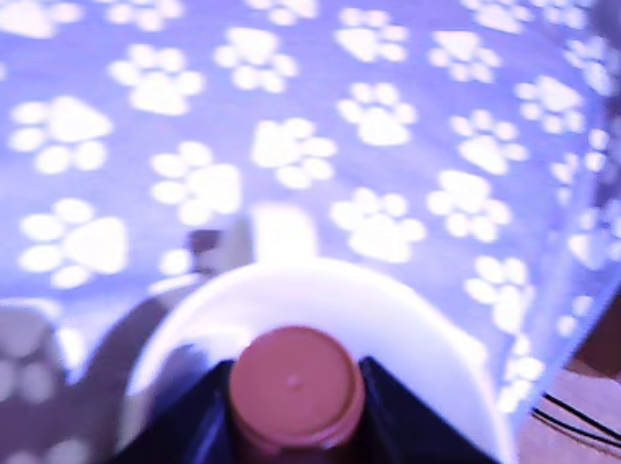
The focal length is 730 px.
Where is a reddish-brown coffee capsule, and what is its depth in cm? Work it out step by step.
Location: (297, 385)
Endpoints: (238, 434), (354, 434)
Apparent size = 354 - 238 = 116 px
Real size ≈ 1.6 cm
Depth = focal length × real size / apparent size = 730 × 1.6 / 116 = 10.1 cm
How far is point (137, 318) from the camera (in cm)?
22.4
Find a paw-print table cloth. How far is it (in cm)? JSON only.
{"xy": [43, 46], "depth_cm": 26.5}
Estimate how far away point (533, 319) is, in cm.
31.8
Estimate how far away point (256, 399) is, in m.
0.105
